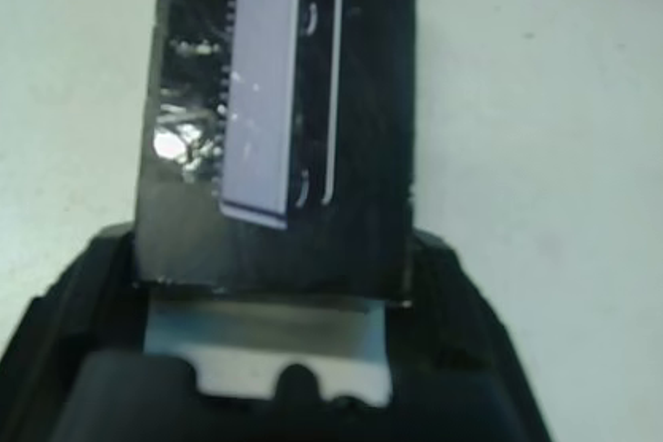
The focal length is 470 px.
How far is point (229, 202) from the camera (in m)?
0.095
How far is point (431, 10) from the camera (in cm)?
15.9
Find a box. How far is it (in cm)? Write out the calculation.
Location: (274, 85)
Opposite edges: (148, 90), (412, 97)
Span in pixels = √((412 - 148)² + (97 - 90)²) = 264 px
Real span ≈ 5.7 cm
Distance from the camera = focal length · real span / span in pixels = 470 · 5.7 / 264 = 10.1 cm
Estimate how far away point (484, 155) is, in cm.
14.8
